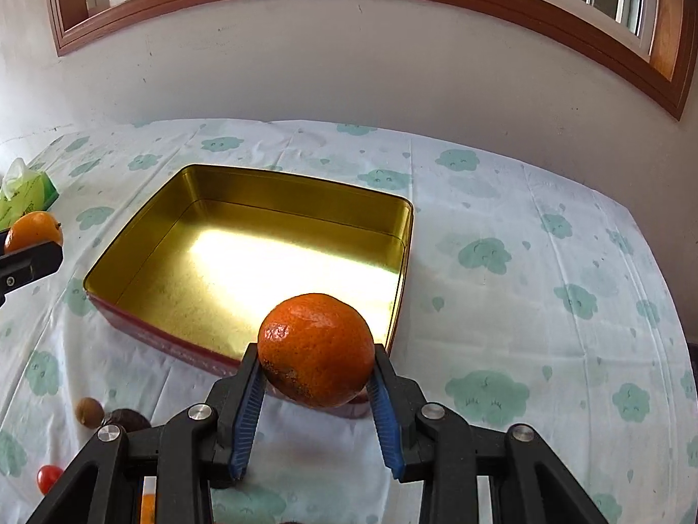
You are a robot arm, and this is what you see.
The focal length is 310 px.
**In terms of width, is the tangerine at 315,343 larger than 59 millimetres? Write 1 for yes and 0 for no.**
0

**To end up at the tangerine, should the dark wrinkled fruit at 128,419 be nudged left or right?**
Right.

**Taking the shallow gold tin tray at 227,242 as the starting point, is the dark wrinkled fruit at 128,419 up or down in the frame?**
Down.

**Vertically in the frame, which direction is the shallow gold tin tray at 227,242 from the tangerine: down or up?**
Up.

**So to get the dark wrinkled fruit at 128,419 to the shallow gold tin tray at 227,242, are we moving it closer to the camera or farther from the camera?**
Farther.

